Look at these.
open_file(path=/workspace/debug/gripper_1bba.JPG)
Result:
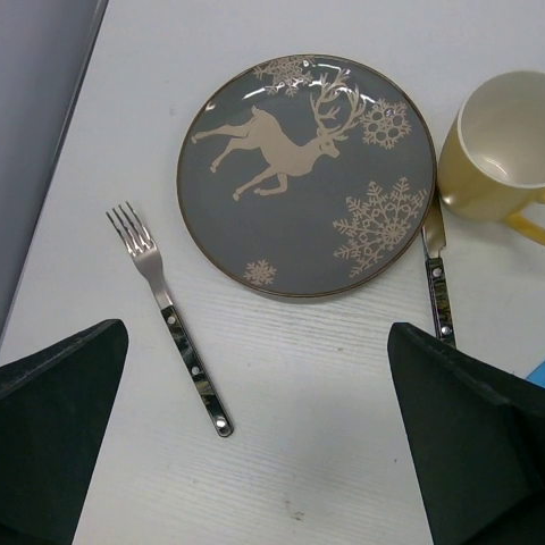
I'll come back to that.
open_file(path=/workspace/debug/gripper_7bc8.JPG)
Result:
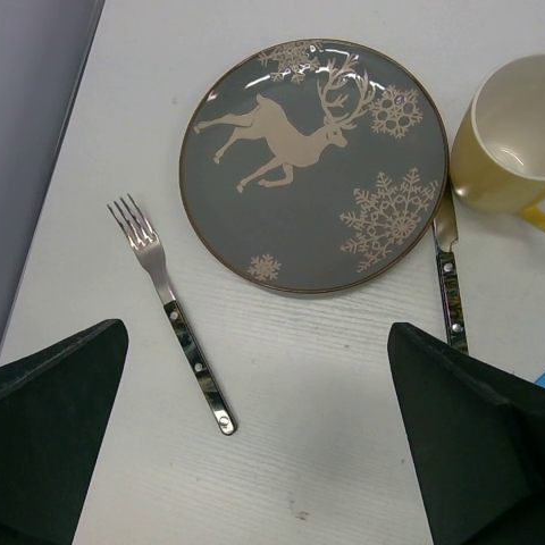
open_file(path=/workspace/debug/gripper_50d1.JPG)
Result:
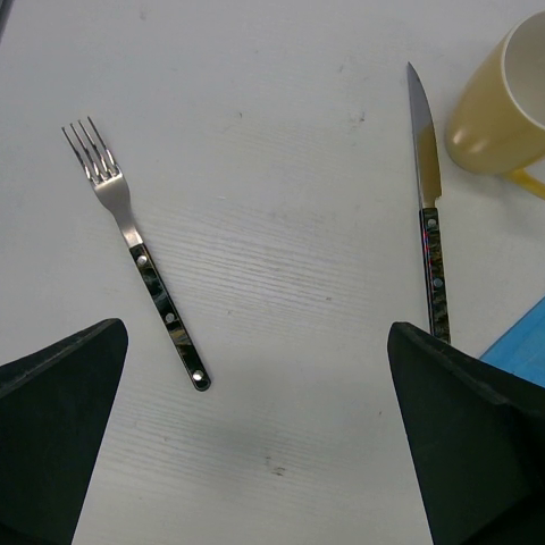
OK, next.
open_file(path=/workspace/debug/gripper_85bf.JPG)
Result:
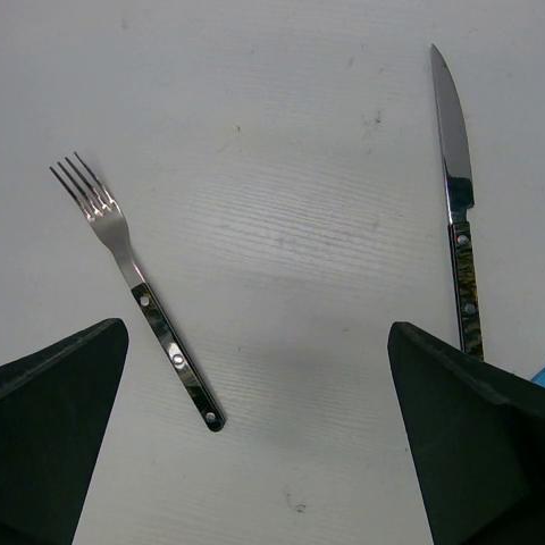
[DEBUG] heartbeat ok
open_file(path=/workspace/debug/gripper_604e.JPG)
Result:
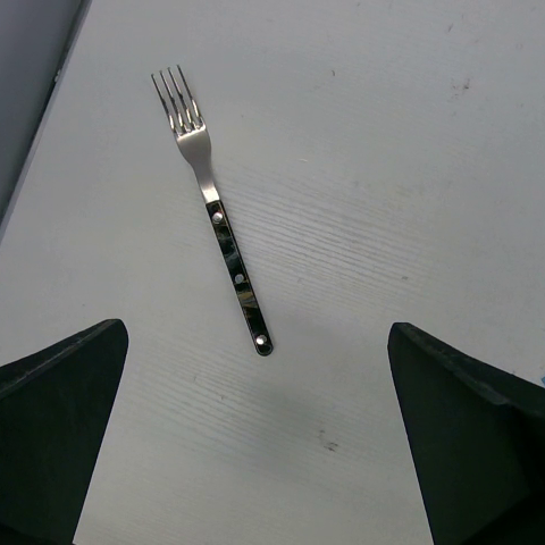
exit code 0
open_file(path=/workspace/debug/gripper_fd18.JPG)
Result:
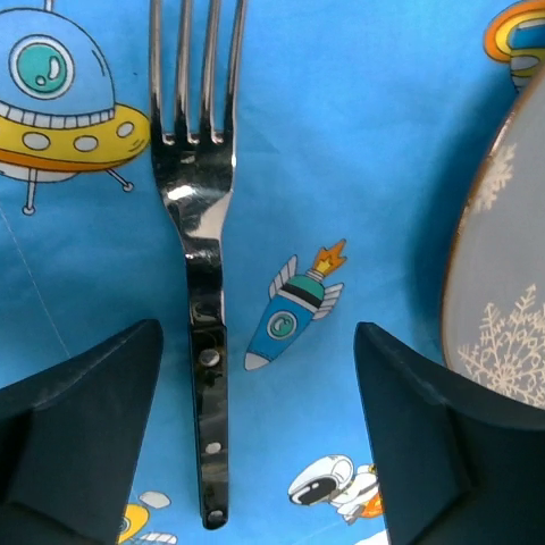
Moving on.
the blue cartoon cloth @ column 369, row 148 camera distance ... 5.7 in
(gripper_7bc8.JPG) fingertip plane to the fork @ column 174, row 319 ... 4.8 in
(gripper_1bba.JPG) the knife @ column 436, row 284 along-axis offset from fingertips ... 5.4 in
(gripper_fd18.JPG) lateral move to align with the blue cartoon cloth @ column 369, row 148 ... right 1.4 in
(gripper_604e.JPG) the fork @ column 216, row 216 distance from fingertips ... 7.1 in
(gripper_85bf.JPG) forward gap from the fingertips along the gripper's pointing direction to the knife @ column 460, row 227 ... 5.2 in
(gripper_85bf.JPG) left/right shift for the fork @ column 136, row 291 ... left 3.5 in
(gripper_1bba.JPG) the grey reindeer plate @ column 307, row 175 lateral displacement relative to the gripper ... right 1.3 in
